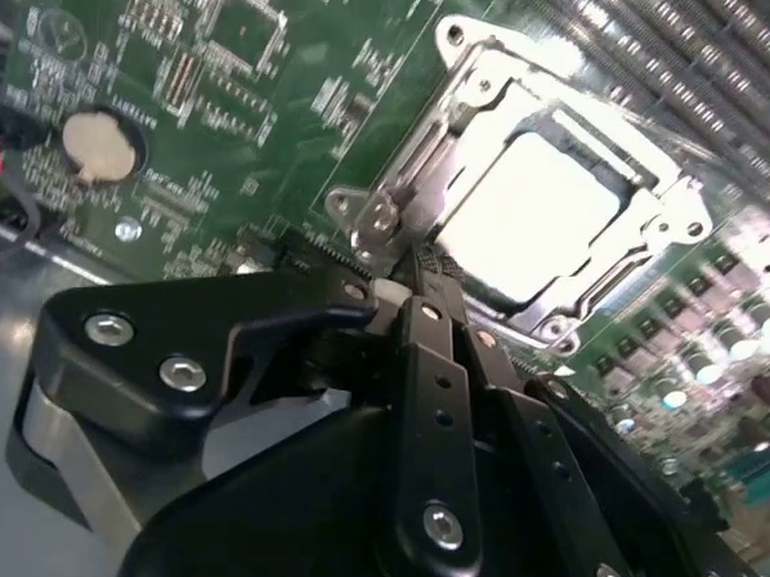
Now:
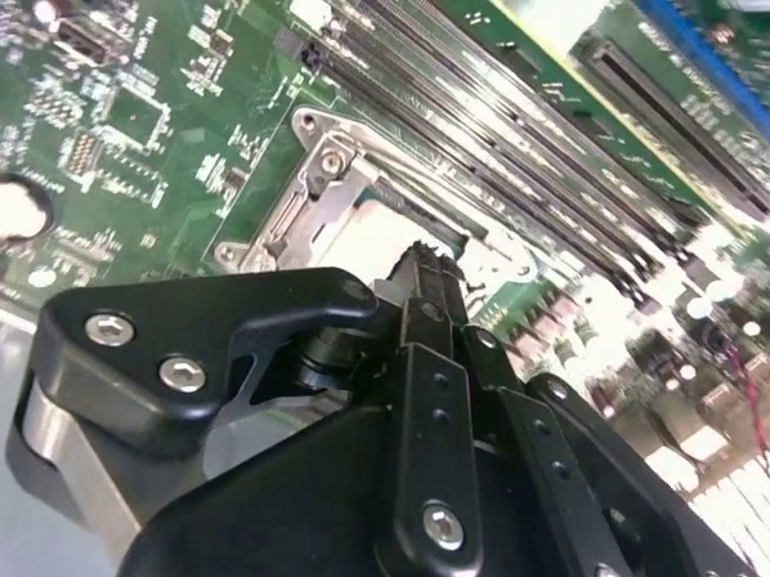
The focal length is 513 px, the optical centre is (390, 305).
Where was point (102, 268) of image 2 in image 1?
[195, 220]
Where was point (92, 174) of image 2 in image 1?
[190, 104]
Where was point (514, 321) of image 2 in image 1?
[672, 292]
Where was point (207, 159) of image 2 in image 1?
[327, 84]
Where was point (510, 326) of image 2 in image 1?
[667, 298]
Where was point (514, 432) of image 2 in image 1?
on the gripper
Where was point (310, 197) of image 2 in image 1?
[450, 132]
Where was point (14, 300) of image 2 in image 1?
[96, 258]
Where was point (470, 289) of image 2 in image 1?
[630, 250]
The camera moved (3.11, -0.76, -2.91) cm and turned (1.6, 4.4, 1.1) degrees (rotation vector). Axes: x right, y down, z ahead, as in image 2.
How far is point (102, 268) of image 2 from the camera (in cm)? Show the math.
Match in image 1: (195, 220)
Lens distortion: small
With the camera's turn undone = (195, 220) rotated by (-1.6, -4.4, -1.1) degrees = (148, 236)
Parallax in x = 148 − 102 = 46 px
Pixels from centre = 148 − 390 = -242 px
Depth = (focal length × move right − pixels from centre × move ahead) / parallax = (513 × 3.11 − (-242) × (-2.91)) / 46 = (1595.43 − 704.22) / 46 = 891.21 / 46 = 19.4 cm
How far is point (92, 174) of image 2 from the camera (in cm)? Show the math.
Match in image 1: (190, 104)
Lens distortion: small
With the camera's turn undone = (190, 104) rotated by (-1.6, -4.4, -1.1) degrees = (142, 118)
Parallax in y = 118 − 174 = -56 px
Pixels from centre = 118 − 305 = -187 px
Depth = (focal length × move down − pixels from centre × move ahead) / parallax = (513 × (-0.76) − (-187) × (-2.91)) / (-56) = (-389.88 − 544.17) / (-56) = -934.05 / (-56) = 16.7 cm
